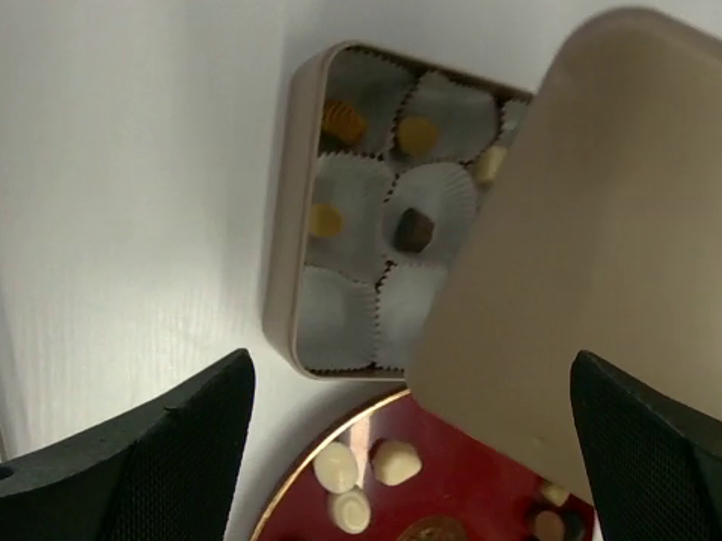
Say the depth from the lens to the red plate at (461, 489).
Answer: 45.6 cm
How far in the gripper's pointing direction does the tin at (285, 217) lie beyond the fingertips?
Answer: 17.0 cm
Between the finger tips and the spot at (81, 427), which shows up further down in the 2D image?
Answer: the spot at (81, 427)
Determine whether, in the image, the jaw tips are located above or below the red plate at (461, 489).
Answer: above
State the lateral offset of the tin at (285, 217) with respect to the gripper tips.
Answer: left 7.5 cm
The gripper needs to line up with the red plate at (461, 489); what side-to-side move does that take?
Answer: right 3.3 cm
